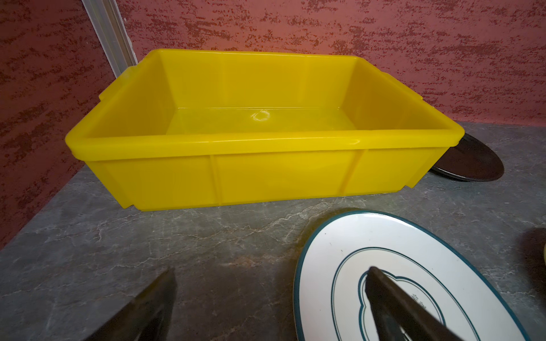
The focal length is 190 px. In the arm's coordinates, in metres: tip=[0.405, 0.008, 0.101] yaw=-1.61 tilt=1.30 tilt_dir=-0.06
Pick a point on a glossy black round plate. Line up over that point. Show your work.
Glossy black round plate: pixel (469, 162)
Spot straight below the gripper: (261, 326)
Error right in the picture ≈ 0.332 m
Error up in the picture ≈ 0.199 m
Picture right, in the arm's axes = (cos(yaw), sin(yaw)) = (cos(-1.61), sin(-1.61)) = (-0.039, -0.999)
Picture up, in the arm's axes = (-sin(yaw), cos(yaw)) = (0.999, -0.039)
Move = error right × picture right + error up × picture up = 0.332 × (-0.039, -0.999) + 0.199 × (0.999, -0.039) = (0.186, -0.339) m
Goal = tip + move = (0.405, 0.008) + (0.186, -0.339) = (0.591, -0.331) m
Length of the move = √(0.186² + (-0.339)²) = 0.387 m
Lined up before moving (within 0.02 m)? 0.387 ≥ 0.02, so no
